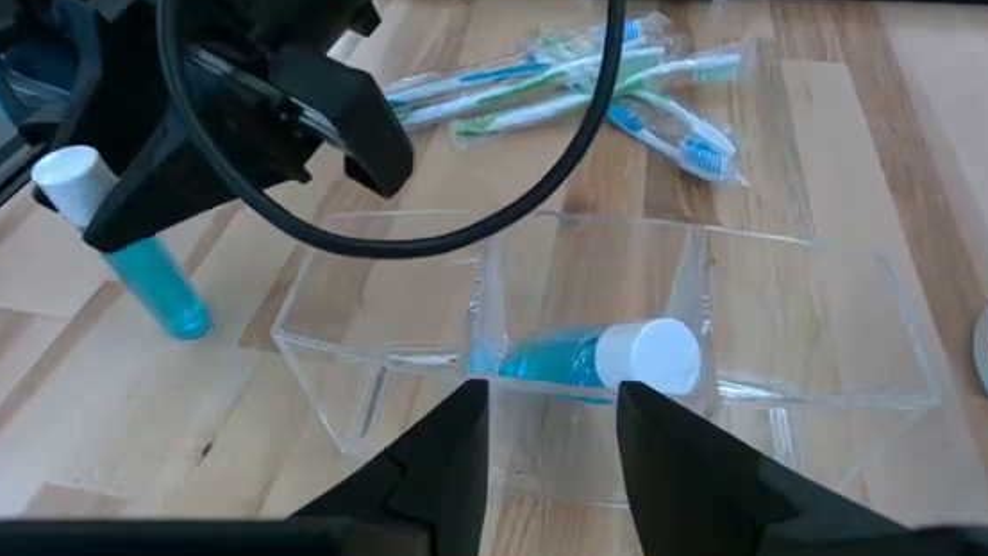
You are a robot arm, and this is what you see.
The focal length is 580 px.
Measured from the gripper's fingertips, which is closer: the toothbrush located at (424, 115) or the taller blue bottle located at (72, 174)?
taller blue bottle
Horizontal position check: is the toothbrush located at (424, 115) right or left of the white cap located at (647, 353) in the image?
left
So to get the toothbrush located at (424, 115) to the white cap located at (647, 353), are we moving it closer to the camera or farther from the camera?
closer
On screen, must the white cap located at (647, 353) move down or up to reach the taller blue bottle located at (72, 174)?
up
